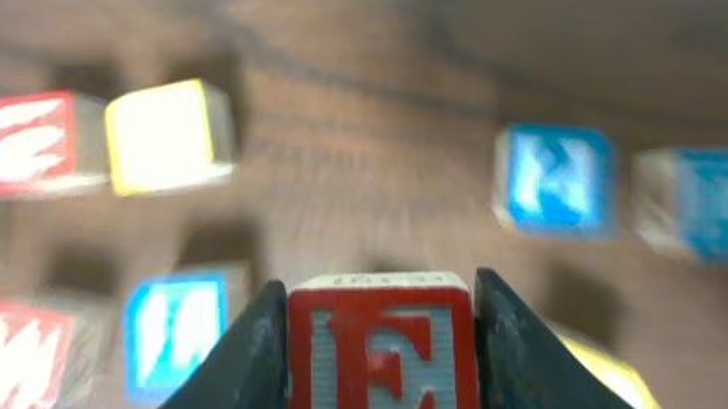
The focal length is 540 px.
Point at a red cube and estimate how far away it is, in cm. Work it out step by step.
Position in the image: (37, 134)
Edge pixels: (33, 95), (40, 192)
Size in pixels = √((40 - 33)² + (192 - 95)²) = 97 px
True size ≈ 3.4 cm
Distance = focal length · true size / size in pixels = 540 · 3.4 / 97 = 18.9 cm
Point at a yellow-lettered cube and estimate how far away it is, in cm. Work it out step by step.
Position in the image: (169, 128)
Edge pixels: (110, 146), (232, 126)
Size in pixels = √((232 - 110)² + (146 - 126)²) = 124 px
True size ≈ 4.2 cm
Distance = focal length · true size / size in pixels = 540 · 4.2 / 124 = 18.3 cm
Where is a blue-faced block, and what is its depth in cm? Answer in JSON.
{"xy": [556, 161], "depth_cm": 16.7}
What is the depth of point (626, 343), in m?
0.187
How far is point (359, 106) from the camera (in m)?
0.205
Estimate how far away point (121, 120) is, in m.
0.179
